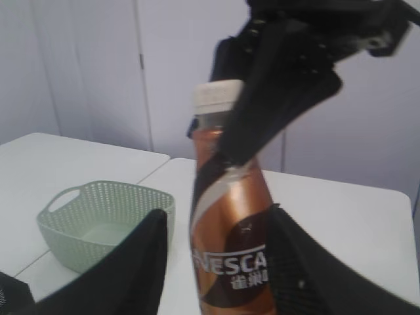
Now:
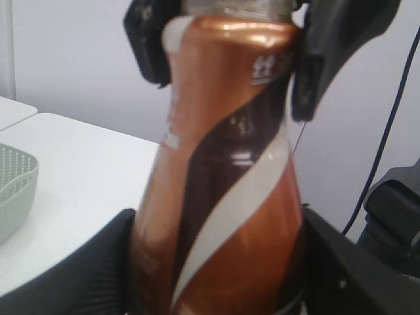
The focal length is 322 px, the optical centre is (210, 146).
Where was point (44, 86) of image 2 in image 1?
[173, 137]
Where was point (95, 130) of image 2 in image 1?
hidden
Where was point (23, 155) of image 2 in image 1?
[163, 194]
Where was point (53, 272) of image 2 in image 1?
on the gripper
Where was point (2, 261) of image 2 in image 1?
hidden
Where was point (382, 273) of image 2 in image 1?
on the gripper
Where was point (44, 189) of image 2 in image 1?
[181, 221]
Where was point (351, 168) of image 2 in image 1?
out of view
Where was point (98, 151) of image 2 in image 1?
hidden
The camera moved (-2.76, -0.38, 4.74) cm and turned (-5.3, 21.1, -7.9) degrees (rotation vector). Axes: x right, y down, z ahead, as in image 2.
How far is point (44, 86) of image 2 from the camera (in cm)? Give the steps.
Match in image 1: (173, 137)
Lens distortion: small
Without the rotation = (173, 137) rotated by (5.3, -21.1, 7.9) degrees = (45, 89)
Parallax in y = 89 − 86 = 3 px, too small to triangulate
Depth ≈ 78.3 cm
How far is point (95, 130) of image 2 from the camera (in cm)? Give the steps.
Match in image 1: hidden, so can't triangulate
Depth ≈ 73.8 cm
